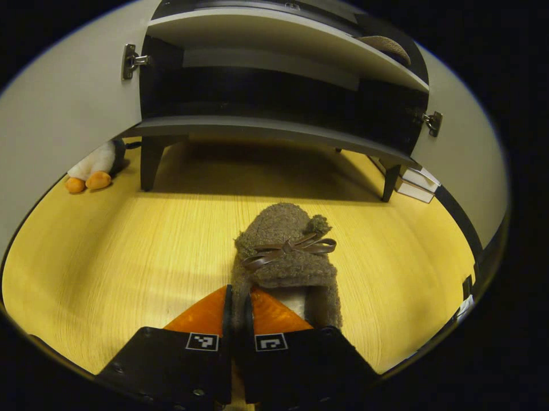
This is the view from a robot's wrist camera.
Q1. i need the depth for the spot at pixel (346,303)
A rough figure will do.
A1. 18cm

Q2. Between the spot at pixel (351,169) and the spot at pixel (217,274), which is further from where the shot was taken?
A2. The spot at pixel (351,169)

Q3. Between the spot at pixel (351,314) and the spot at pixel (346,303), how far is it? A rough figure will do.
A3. 2cm

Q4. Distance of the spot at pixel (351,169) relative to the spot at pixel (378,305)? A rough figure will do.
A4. 38cm

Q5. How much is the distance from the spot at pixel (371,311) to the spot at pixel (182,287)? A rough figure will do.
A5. 23cm

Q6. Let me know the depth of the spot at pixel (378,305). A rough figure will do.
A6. 18cm

